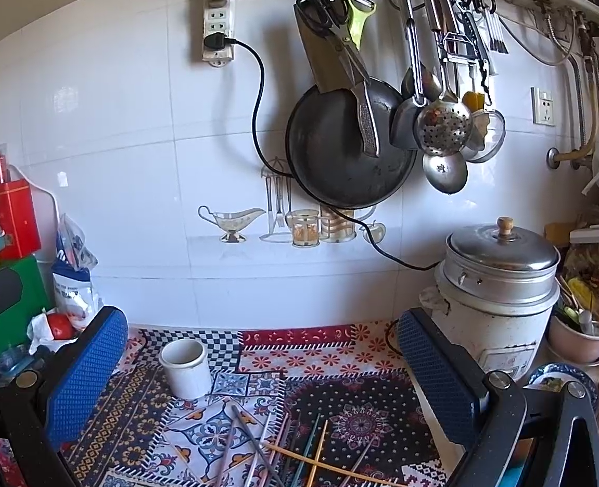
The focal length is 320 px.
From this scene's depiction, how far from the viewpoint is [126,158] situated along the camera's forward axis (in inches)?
22.68

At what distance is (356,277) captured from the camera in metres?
0.67

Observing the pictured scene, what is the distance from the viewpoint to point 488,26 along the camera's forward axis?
0.42m

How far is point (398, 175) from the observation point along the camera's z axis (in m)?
0.55

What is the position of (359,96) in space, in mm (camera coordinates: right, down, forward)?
(99, -225, 458)

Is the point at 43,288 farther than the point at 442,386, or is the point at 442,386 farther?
the point at 43,288

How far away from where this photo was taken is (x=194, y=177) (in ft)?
1.95

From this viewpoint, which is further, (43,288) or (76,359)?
(43,288)

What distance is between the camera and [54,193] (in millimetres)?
592

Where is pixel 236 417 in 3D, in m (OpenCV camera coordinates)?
(-0.103, 0.311, 0.501)

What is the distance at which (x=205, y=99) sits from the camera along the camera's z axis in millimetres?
545

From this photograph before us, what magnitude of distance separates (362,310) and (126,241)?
543 millimetres

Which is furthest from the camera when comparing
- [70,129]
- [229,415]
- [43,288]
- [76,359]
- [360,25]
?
[43,288]

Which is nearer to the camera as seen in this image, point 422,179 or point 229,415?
point 229,415

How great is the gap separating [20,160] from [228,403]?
758 mm

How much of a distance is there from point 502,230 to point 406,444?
0.39 meters

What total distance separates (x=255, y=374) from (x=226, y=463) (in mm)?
225

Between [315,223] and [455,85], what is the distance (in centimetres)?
38.3

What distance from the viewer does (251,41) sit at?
509 mm

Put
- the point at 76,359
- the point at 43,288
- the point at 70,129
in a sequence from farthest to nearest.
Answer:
the point at 43,288 > the point at 70,129 > the point at 76,359

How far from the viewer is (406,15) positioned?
1.364 ft

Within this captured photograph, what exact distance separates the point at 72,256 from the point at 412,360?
2.091 ft

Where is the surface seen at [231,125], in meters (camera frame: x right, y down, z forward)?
(-0.124, -0.220, 0.564)
